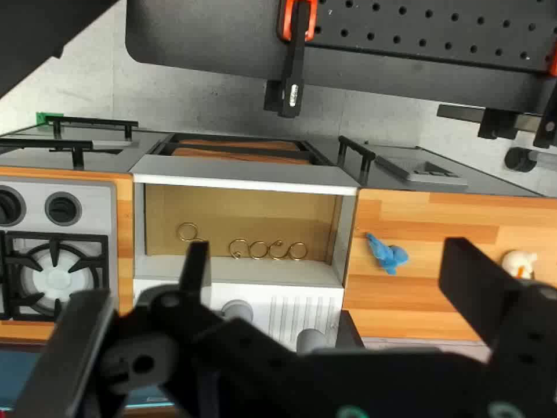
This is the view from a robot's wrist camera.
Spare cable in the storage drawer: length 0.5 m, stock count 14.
### How far does the camera sit from the spot at pixel (310, 29) in centimeters? Don't use digits.
forty centimetres

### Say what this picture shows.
A black robot gripper hovers over a toy-like kitchen with a gas burner, wooden counters, an open shelf and a small blue toy.

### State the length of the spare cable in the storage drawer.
The spare cable is 0.5 m long.

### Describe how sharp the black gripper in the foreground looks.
Dark and slightly blurry

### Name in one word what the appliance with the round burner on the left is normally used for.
Cooking

### Say the depth of the spot at pixel (537, 323). I need it in centimeters. Don't use digits.
ten centimetres

